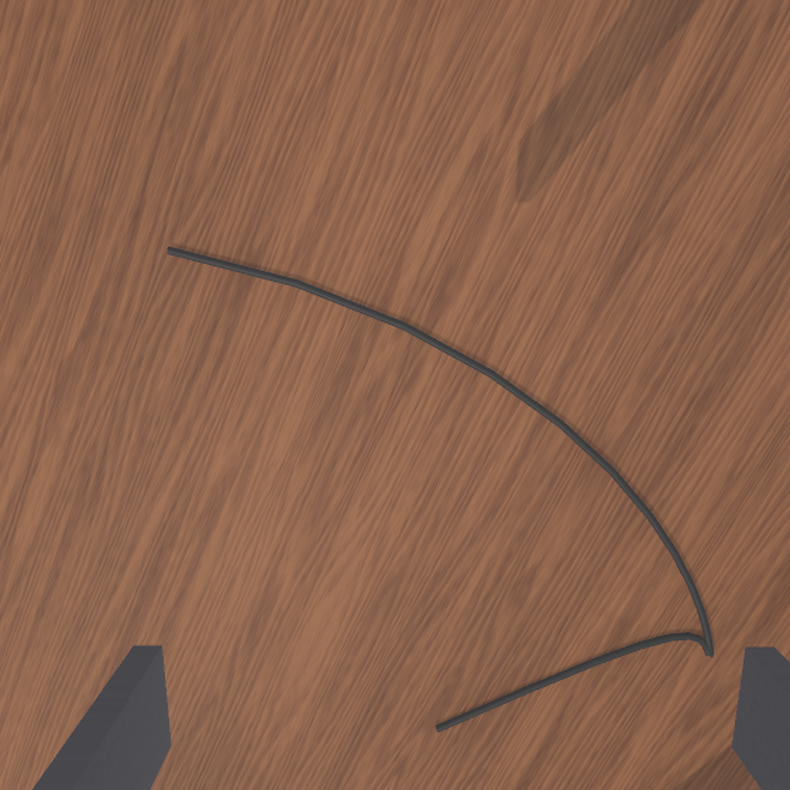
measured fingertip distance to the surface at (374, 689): 207 mm
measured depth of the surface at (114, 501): 283 mm
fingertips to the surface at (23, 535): 263 mm
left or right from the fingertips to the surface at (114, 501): Left
